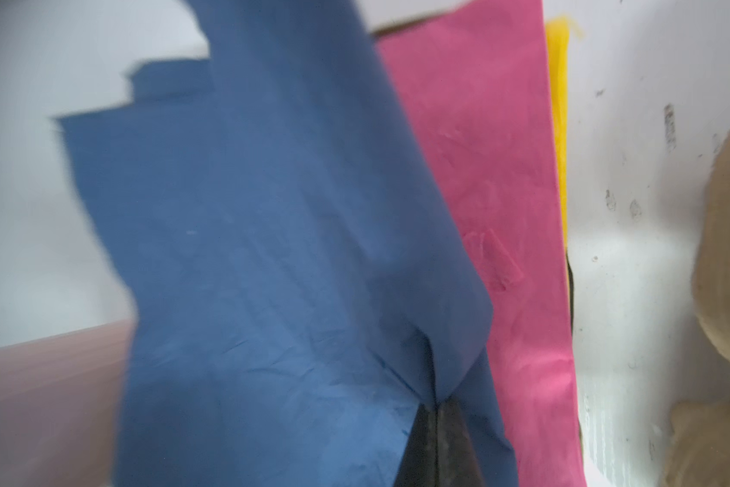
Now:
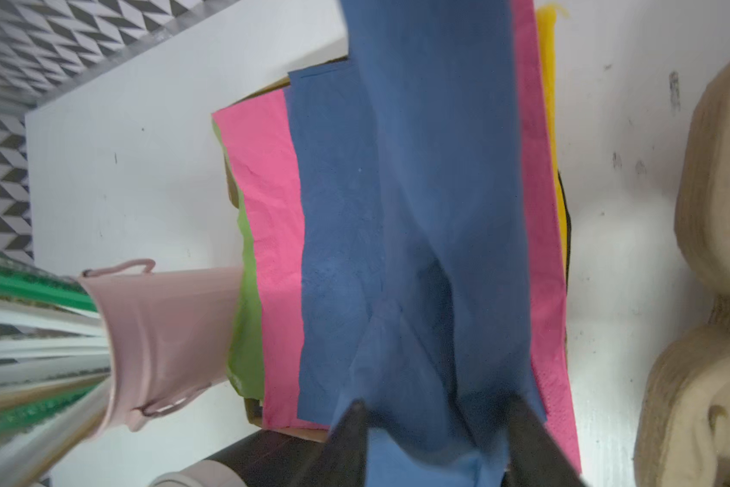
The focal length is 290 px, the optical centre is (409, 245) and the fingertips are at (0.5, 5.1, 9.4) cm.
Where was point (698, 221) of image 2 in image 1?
out of view
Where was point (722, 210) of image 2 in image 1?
out of view
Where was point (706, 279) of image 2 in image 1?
out of view
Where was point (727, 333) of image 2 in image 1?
out of view
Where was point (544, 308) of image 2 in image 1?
[550, 388]
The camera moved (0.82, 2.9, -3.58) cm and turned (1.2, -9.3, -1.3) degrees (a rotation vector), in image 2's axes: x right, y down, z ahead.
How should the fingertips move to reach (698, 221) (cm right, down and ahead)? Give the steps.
Match in image 1: out of view, so can't triangulate
Depth by eye: about 11.2 cm
Right of the camera = (x - centre x) * depth / focal length = (698 - 409) * 11.2 / 290 = 11.2 cm
Down from the camera = (y - centre y) * depth / focal length = (221 - 245) * 11.2 / 290 = -0.9 cm
Offset = (right, down, depth) - fingertips = (11.2, -0.9, 11.2) - (0.5, 5.1, 9.4) = (10.7, -6.0, 1.8) cm
Is that point where the fingertips would close? no
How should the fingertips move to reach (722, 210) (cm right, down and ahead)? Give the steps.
Match in image 1: out of view, so can't triangulate
Depth by eye: about 10.5 cm
Right of the camera = (x - centre x) * depth / focal length = (722 - 409) * 10.5 / 290 = 11.3 cm
Down from the camera = (y - centre y) * depth / focal length = (210 - 245) * 10.5 / 290 = -1.3 cm
Offset = (right, down, depth) - fingertips = (11.3, -1.3, 10.5) - (0.5, 5.1, 9.4) = (10.8, -6.4, 1.1) cm
Is that point where the fingertips would close? no
